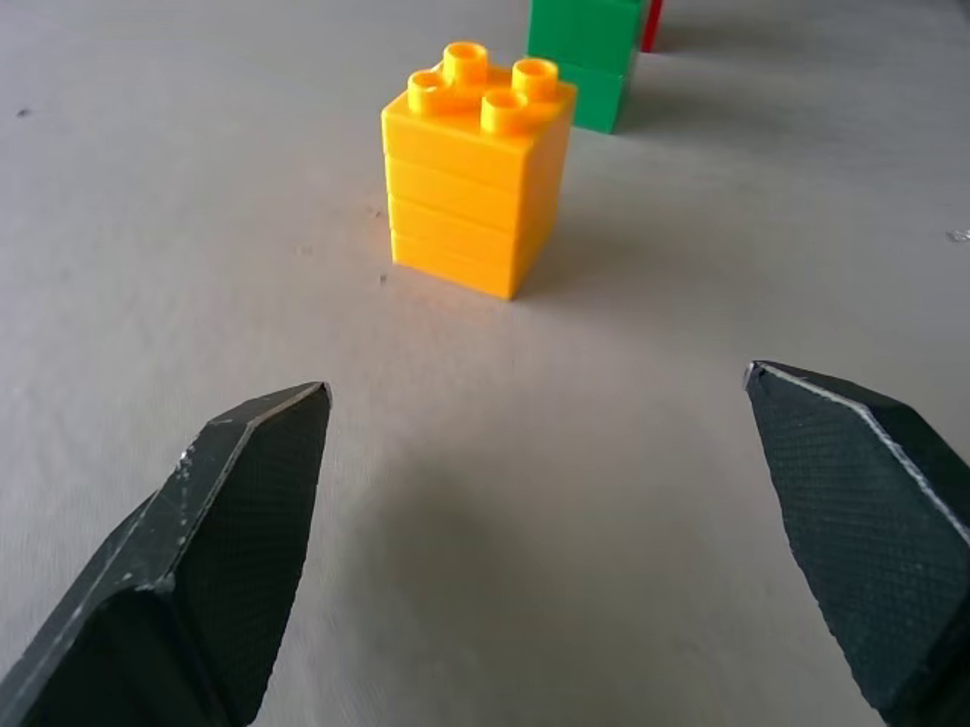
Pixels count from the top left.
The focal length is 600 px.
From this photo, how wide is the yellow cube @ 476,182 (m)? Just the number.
0.042
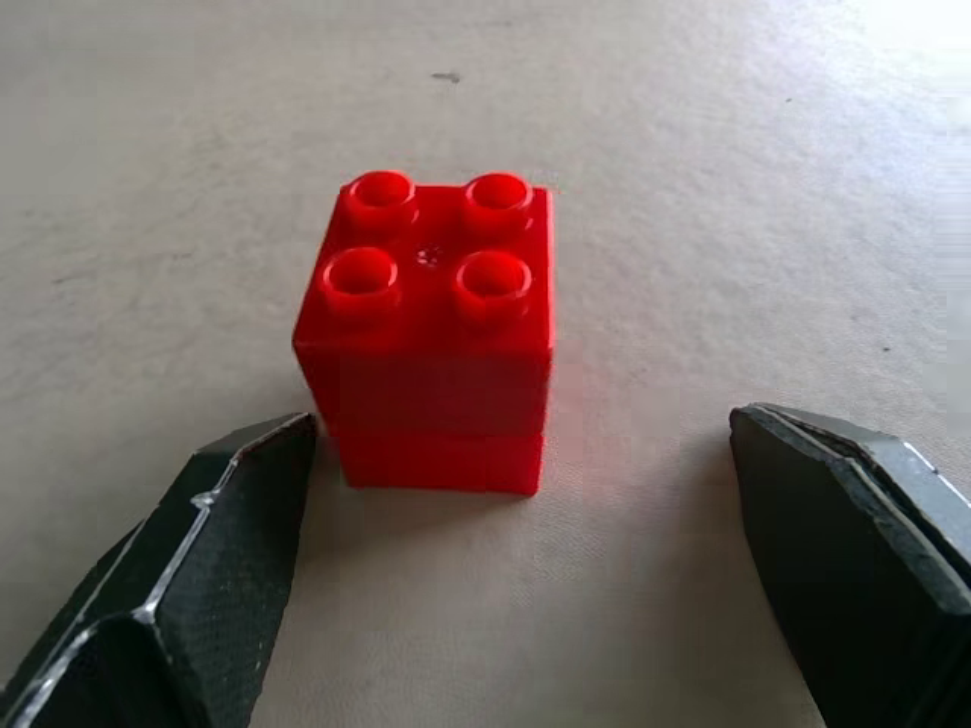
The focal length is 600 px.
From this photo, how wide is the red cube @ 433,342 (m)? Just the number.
0.032
